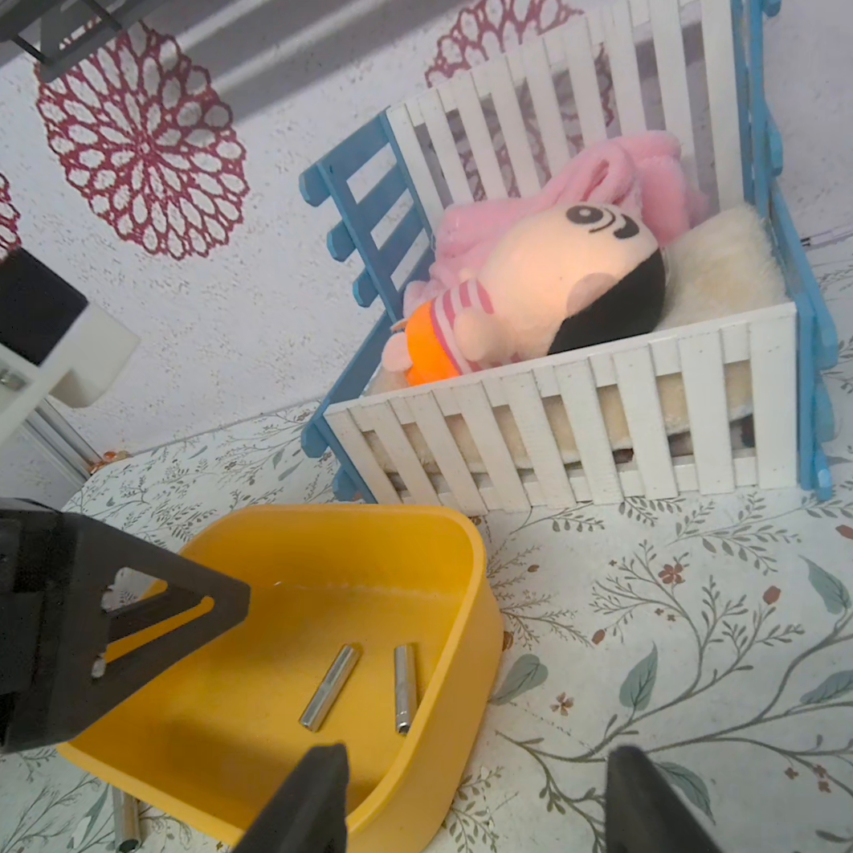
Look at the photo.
Q1. Suppose the toy crib leans over sideways onto the plush doll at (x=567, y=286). Which side of the toy crib should be propped, left or right, camera's view?
A1. right

Q2. If this photo were printed as a transparency, would the plush doll appear on the right or left when viewed face-down?
A2. left

